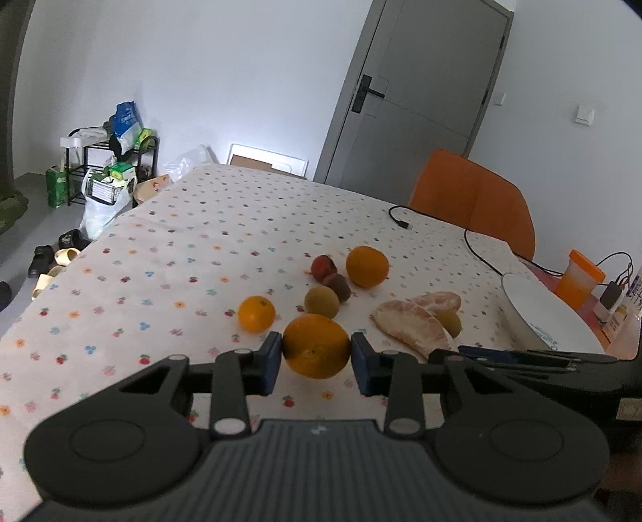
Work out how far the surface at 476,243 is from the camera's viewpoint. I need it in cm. 54.3 centimetres
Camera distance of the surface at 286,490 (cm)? 4.1 centimetres
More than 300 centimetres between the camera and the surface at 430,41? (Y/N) N
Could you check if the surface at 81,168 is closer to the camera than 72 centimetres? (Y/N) N
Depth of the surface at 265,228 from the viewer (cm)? 33.6 centimetres
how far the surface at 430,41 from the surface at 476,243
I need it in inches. 58.5 inches
